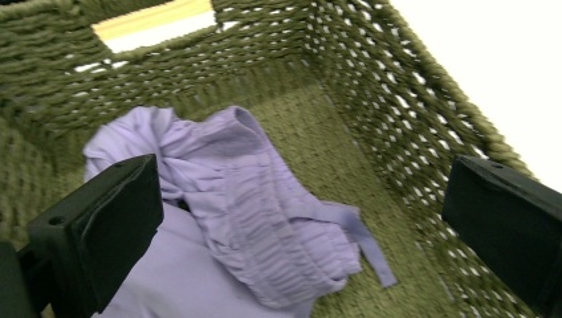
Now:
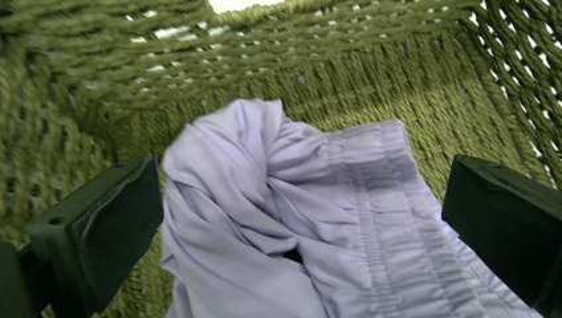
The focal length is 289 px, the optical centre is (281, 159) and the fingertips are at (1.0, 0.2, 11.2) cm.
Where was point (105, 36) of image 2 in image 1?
[39, 72]
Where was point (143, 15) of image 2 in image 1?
[64, 57]
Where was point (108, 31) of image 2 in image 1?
[41, 68]
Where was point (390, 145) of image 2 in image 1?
[227, 119]
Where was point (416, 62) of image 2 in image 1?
[275, 77]
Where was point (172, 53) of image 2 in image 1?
[90, 82]
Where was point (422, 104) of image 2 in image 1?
[280, 103]
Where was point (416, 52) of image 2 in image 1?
[275, 70]
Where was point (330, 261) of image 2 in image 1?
[203, 201]
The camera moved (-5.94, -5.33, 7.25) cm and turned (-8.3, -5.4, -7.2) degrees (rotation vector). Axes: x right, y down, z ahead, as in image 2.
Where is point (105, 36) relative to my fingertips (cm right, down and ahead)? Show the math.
In image 1: (39, 72)
Lens distortion: small
Without the rotation = (39, 72) rotated by (8.3, 5.4, 7.2) degrees = (84, 4)
Parallax in y = 4 - 36 = -32 px
Pixels from centre = 4 - 159 = -155 px
Depth = (focal length * move down - pixels from centre * move ahead) / parallax = (289 * (-5.33) - (-155) * 7.25) / (-32) = (-1540.37 - (-1123.75)) / (-32) = -416.62 / (-32) = 13.0 cm
Right of the camera = (x - centre x) * depth / focal length = (105 - 281) * 13.0 / 289 = -7.9 cm
Down from the camera = (y - centre y) * depth / focal length = (36 - 159) * 13.0 / 289 = -5.5 cm
Offset = (right, down, depth) - fingertips = (-7.9, -5.5, 13.0) - (1.0, 0.2, 11.2) = (-8.9, -5.7, 1.8) cm
Between the fingers? no
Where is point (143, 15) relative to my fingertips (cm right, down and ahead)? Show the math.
In image 1: (64, 57)
Lens distortion: small, but the point shifts too little to triangulate reliably
Estimated depth ≈ 12.2 cm
Right of the camera = (x - centre x) * depth / focal length = (143 - 281) * 12.2 / 289 = -5.8 cm
Down from the camera = (y - centre y) * depth / focal length = (15 - 159) * 12.2 / 289 = -6.1 cm
Offset = (right, down, depth) - fingertips = (-5.8, -6.1, 12.2) - (1.0, 0.2, 11.2) = (-6.8, -6.3, 1.0) cm
Between the fingers? no
